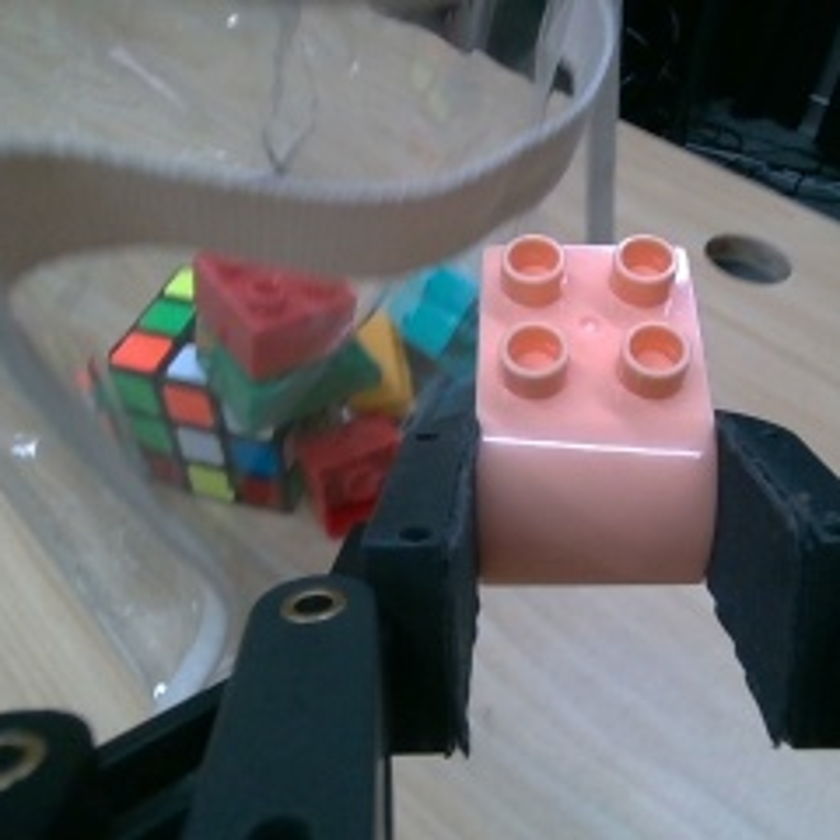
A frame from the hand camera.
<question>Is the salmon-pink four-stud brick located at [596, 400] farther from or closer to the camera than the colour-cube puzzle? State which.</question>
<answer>closer</answer>
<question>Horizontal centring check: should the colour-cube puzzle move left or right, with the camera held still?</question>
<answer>right</answer>
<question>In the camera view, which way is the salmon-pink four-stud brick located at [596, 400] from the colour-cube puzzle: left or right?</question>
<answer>right</answer>
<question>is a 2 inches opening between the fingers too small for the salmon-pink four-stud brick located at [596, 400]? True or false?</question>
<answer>false</answer>
